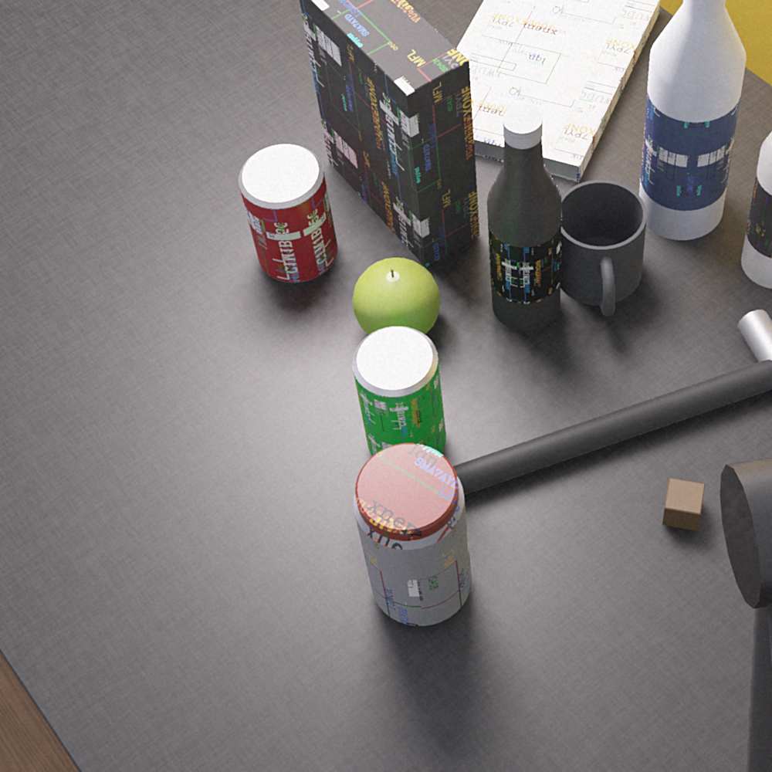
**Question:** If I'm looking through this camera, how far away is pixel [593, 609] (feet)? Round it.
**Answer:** 4

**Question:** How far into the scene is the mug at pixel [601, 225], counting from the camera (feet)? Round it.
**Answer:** 4

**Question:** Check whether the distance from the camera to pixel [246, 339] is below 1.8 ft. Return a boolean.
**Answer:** False

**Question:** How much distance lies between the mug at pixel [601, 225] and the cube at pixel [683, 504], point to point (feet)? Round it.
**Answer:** 1

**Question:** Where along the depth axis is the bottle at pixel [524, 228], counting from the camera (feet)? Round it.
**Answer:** 4

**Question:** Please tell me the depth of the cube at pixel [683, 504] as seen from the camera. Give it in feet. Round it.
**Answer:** 4

